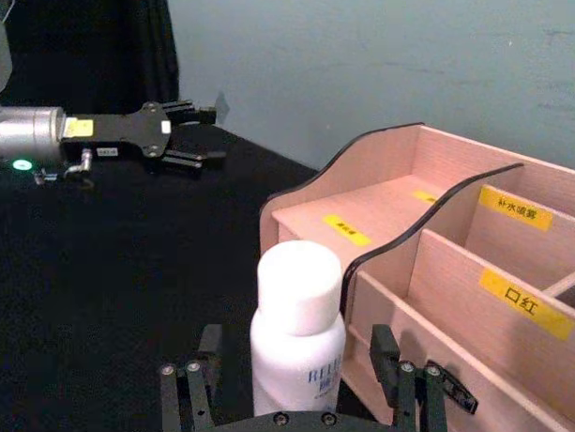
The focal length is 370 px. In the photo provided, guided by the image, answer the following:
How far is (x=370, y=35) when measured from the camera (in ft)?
1.546

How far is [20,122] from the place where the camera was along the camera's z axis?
316mm

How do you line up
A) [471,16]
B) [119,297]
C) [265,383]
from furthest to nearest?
[471,16] → [119,297] → [265,383]

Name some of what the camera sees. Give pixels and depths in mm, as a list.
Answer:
- white cap (297, 290): 140 mm

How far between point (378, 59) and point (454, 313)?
0.349 m

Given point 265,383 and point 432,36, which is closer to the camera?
point 265,383

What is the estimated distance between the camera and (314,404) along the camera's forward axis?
16.6cm

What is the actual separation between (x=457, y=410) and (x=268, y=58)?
60.4 cm

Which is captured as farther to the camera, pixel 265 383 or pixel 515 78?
pixel 515 78

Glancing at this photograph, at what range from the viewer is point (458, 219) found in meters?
0.276

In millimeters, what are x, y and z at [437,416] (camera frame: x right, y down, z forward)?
(48, 64, 118)

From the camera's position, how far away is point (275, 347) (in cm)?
15.2

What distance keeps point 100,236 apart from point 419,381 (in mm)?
408

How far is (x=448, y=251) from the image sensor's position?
0.790 ft

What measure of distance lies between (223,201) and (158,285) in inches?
7.51

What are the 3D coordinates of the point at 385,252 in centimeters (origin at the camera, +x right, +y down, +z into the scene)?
(6.4, 2.4, 24.5)

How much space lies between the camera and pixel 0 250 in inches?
15.96

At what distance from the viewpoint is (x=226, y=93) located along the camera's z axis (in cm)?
79.3
